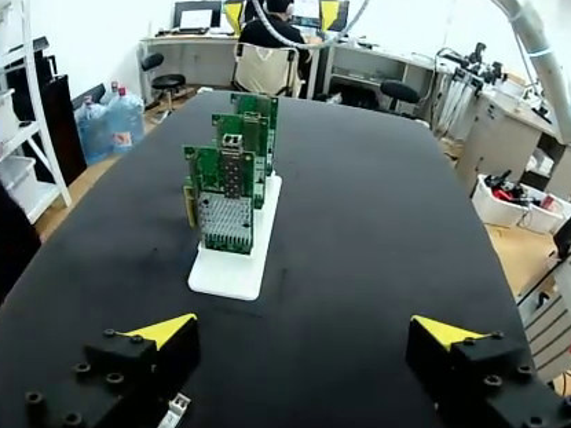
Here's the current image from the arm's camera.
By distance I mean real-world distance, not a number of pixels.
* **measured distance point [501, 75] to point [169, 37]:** 2.89m.
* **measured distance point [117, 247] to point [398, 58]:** 2.62m.
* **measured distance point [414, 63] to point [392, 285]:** 2.54m.
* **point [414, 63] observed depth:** 2.16m.
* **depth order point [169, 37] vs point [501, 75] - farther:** Point [169, 37].
